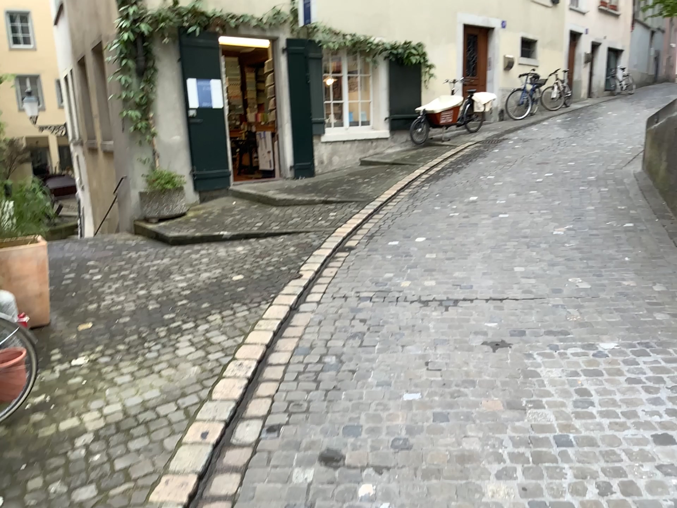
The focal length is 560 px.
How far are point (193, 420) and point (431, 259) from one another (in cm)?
286

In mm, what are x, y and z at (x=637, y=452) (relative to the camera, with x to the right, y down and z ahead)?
(1239, 806, 2291)

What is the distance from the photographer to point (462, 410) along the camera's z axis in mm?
2684

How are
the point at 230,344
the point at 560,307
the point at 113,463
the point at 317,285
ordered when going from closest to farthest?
the point at 113,463 → the point at 230,344 → the point at 560,307 → the point at 317,285

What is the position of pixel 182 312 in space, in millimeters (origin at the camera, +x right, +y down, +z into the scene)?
(-1106, 426, 4141)

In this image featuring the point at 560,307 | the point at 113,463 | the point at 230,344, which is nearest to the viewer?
the point at 113,463

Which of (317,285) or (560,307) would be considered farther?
(317,285)

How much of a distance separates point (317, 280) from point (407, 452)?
96.1 inches

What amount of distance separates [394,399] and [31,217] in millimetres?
3046

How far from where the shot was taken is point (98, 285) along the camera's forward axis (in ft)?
16.3

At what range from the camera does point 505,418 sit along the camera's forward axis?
259 centimetres

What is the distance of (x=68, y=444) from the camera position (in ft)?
8.53

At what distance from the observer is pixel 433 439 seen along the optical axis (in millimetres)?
2482

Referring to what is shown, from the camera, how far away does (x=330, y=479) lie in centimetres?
228

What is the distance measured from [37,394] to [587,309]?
338 cm

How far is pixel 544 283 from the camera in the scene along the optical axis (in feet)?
13.8

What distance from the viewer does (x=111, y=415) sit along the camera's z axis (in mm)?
2824

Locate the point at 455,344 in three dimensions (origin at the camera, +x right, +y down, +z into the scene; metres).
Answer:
(0.73, 0.54, 3.38)

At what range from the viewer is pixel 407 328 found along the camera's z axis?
3.66m

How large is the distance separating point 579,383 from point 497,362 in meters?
0.44

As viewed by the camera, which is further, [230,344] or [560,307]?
[560,307]

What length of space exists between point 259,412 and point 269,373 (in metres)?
0.41
